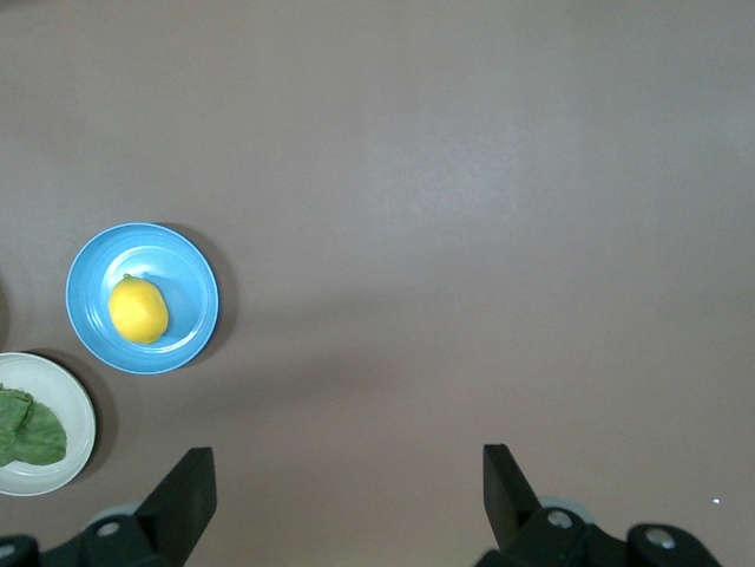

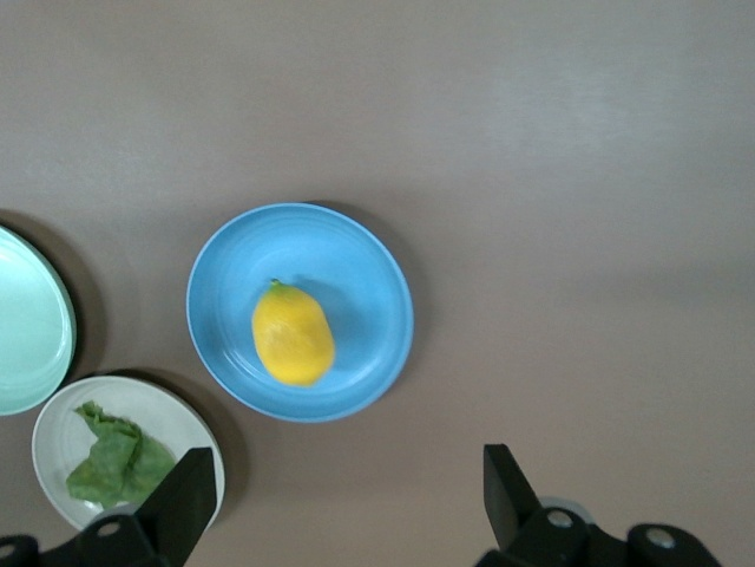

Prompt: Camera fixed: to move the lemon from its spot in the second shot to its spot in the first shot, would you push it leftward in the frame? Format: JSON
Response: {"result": "yes"}

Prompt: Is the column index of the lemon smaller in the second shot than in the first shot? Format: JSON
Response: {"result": "no"}

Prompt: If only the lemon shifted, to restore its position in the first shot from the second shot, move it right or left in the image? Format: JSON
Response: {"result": "left"}

